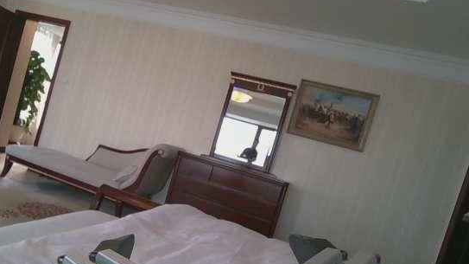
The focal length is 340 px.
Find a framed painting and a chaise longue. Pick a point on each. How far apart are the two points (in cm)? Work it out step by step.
Framed painting: at (332, 115), depth: about 354.3 cm
Chaise longue: at (72, 166), depth: about 366.3 cm
Gap in the image plane: about 281.2 cm
Depth gap = 366.3 - 354.3 = 12.0 cm
Total distance = sqrt(gap in the image plane^2 + depth gap^2) = sqrt(281.2^2 + 12.0^2) = 281.5 cm
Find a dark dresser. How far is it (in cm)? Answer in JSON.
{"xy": [226, 196], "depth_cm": 335.2}
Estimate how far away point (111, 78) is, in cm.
422.5
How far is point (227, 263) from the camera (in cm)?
114.8
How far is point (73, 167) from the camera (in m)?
3.644
